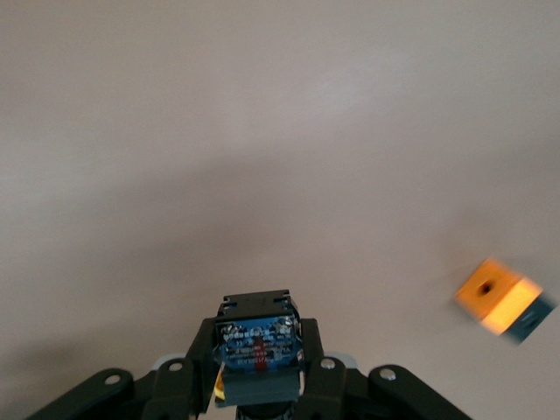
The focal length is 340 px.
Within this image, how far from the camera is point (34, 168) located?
46.4 cm

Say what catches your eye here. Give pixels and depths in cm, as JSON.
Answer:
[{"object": "orange cube", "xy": [503, 302], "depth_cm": 43.5}]

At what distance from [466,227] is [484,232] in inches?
1.09

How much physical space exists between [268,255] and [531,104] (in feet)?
1.362

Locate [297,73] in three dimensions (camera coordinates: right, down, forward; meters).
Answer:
(0.019, -0.180, 0.439)

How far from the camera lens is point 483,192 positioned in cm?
47.7

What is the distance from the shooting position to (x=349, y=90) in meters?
0.445

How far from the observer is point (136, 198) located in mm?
475

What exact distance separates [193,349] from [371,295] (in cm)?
42.5

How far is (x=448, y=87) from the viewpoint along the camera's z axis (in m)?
0.445

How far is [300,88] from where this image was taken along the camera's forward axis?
44.4 cm

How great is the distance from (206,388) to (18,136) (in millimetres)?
491

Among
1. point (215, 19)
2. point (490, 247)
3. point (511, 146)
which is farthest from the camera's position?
point (490, 247)

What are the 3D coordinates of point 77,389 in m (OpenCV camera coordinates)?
(-0.063, 0.055, 0.103)

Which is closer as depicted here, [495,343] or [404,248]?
[404,248]

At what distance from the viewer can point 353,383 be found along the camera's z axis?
0.371 feet

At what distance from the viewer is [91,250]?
1.614 feet

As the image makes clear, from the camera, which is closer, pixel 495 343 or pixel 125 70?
pixel 125 70
